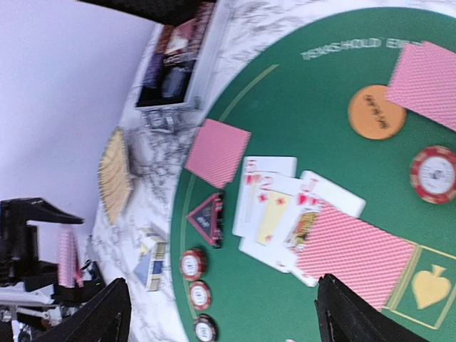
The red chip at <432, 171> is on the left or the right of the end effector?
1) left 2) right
2
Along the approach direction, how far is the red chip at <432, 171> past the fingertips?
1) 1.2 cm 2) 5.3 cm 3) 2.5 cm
2
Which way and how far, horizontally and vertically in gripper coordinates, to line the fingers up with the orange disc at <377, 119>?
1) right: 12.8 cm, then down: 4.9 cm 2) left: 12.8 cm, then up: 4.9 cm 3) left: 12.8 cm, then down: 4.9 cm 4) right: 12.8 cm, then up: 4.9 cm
4
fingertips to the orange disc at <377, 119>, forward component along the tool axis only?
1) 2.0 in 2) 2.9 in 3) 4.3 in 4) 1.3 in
3
